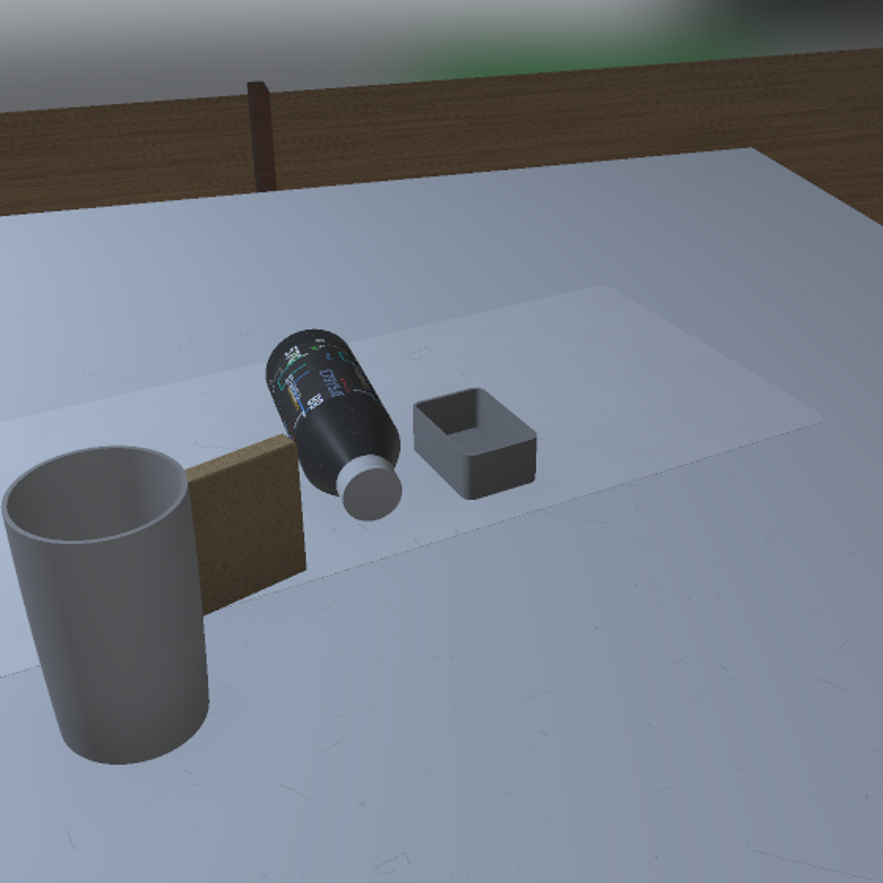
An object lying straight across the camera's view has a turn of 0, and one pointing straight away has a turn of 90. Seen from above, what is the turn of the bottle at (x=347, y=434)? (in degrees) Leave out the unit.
72

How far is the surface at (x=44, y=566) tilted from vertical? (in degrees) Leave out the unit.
0

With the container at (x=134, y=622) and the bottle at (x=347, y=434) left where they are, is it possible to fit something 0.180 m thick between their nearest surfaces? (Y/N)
N

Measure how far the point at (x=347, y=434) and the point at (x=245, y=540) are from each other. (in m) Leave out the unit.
0.083

